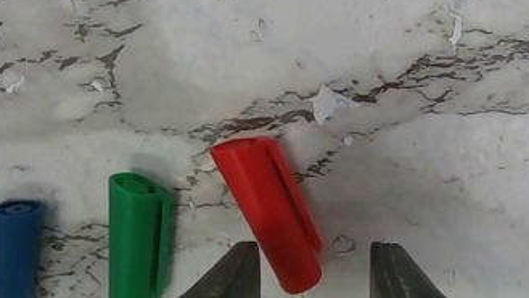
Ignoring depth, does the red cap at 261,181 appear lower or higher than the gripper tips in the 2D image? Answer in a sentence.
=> The red cap at 261,181 is higher in the 2D image.
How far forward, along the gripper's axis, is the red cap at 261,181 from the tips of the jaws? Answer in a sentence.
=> In the gripper's forward direction, the gap from the tips to the red cap at 261,181 measures 12 millimeters.
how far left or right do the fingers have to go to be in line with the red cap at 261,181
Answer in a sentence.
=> Taken left-right from the claw, the red cap at 261,181 is located 12 millimeters left.
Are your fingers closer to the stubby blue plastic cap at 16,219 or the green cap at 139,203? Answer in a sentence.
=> Checking the stubby blue plastic cap at 16,219 against the green cap at 139,203, the one nearer my gripper is the green cap.
